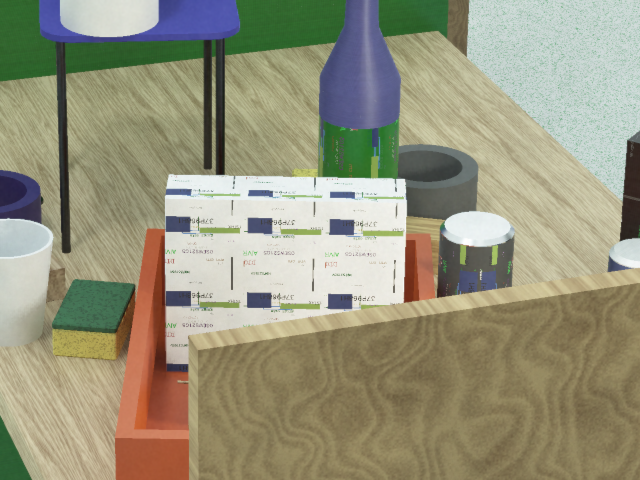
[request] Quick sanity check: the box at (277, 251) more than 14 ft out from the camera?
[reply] No.
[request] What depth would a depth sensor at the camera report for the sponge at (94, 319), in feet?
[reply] It's 7.5 ft away.
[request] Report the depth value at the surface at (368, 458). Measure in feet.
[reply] Estimated at 5.4 ft.
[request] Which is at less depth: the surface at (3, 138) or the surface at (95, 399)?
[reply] The nearer one is the surface at (95, 399).
